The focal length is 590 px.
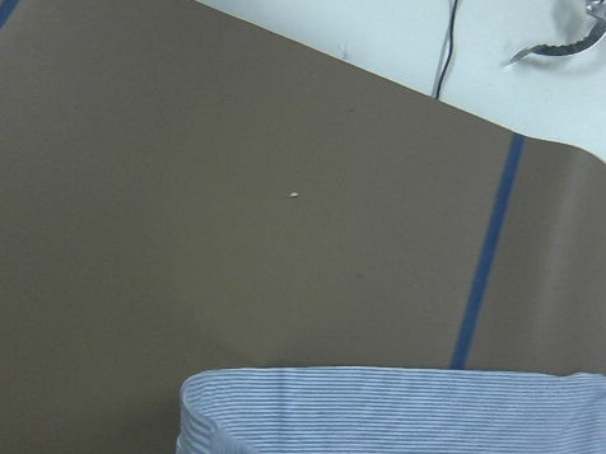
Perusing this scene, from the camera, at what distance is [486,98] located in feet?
1.515

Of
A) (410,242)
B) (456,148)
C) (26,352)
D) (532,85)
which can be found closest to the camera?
(26,352)

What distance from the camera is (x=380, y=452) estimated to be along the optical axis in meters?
0.341

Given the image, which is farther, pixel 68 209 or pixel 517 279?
pixel 517 279

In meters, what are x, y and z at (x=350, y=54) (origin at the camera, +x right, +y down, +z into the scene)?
(0.036, -0.129, 0.450)

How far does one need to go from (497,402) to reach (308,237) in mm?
156

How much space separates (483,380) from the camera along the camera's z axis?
0.367 m

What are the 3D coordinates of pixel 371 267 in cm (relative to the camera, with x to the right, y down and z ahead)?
(4.4, 2.7, 38.8)

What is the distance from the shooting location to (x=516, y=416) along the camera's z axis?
1.195 ft

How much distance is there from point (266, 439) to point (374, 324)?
0.100 m

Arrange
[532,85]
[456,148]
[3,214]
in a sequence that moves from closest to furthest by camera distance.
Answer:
1. [3,214]
2. [456,148]
3. [532,85]

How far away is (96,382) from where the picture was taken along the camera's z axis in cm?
33.2

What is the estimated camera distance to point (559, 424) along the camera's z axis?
1.225 feet

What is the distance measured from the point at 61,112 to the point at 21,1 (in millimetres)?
91

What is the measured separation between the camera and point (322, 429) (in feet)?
1.111

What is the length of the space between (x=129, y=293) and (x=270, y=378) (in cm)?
9.9

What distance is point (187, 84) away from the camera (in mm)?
409

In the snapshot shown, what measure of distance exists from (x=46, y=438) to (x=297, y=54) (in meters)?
0.301

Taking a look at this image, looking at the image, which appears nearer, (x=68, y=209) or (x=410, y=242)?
(x=68, y=209)

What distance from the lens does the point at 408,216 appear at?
40.5 cm

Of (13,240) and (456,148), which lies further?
(456,148)

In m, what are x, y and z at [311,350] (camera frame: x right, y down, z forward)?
(0.005, 0.076, 0.362)

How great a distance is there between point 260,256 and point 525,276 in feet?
0.594
